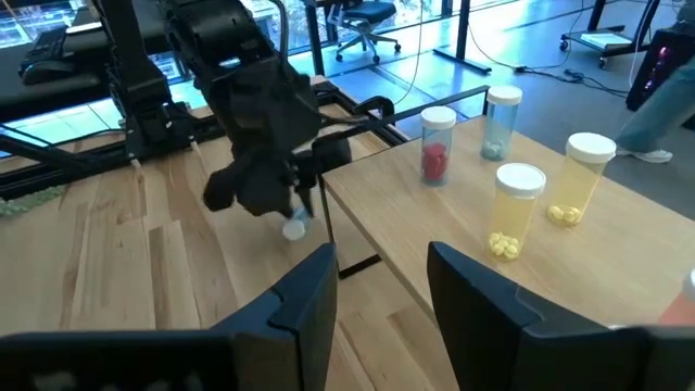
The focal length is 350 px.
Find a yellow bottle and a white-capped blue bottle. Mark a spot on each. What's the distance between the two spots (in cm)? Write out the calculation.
Yellow bottle: pixel (590, 148), depth ≈ 21.6 cm
White-capped blue bottle: pixel (505, 96), depth ≈ 28.1 cm
Difference in the image plane ≈ 5.6 cm
Depth difference = 28.1 − 21.6 = 6.5 cm
Distance = √(difference in the image plane² + depth difference²) = √(5.6² + 6.5²) = 8.6 cm
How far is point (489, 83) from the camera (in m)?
2.834
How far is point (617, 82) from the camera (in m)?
2.614
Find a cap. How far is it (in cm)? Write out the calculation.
Position in the image: (519, 180)
Edge pixels: (497, 177), (544, 183)
Size in pixels = √((544 − 497)² + (183 − 177)²) = 47 px
True size ≈ 2.5 cm
Depth = focal length × true size / size in pixels = 350 × 2.5 / 47 = 18.6 cm
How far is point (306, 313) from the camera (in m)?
0.065
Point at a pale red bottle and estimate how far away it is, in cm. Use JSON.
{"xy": [679, 314], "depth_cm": 14.7}
